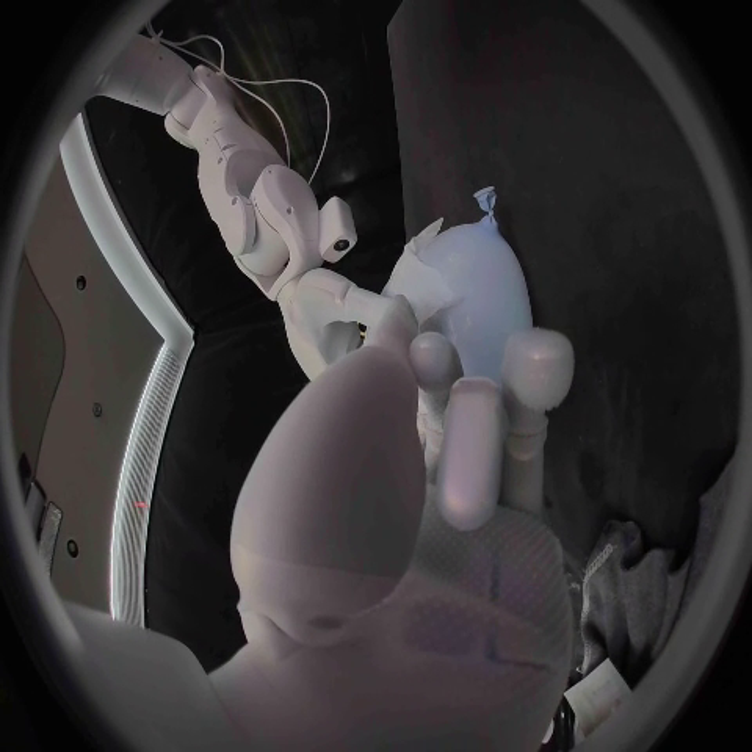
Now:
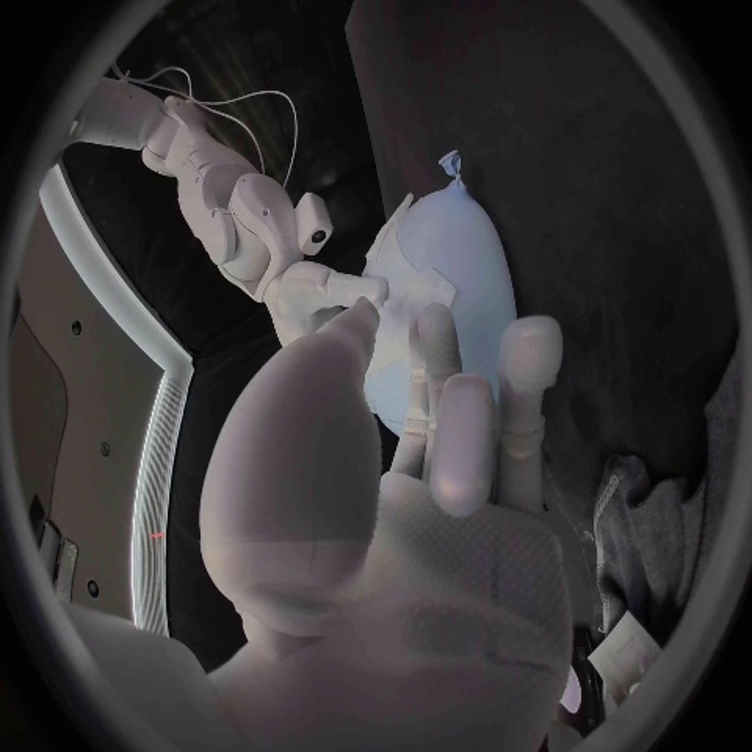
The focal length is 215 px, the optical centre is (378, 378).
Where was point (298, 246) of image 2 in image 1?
[319, 251]
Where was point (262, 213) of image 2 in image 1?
[285, 211]
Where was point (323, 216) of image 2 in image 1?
[348, 226]
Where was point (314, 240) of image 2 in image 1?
[336, 248]
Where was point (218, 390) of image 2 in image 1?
[215, 370]
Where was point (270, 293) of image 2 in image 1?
[285, 294]
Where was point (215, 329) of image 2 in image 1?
[219, 308]
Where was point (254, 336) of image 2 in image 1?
[253, 320]
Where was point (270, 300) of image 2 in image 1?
[284, 301]
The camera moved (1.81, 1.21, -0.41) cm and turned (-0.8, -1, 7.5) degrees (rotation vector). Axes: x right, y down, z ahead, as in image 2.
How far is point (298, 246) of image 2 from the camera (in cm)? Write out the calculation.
Match in image 1: (319, 251)
Lens distortion: too large to triangulate
Depth by eye ≈ 20.7 cm
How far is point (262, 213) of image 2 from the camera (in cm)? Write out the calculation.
Match in image 1: (285, 211)
Lens distortion: too large to triangulate
Depth by eye ≈ 17.1 cm
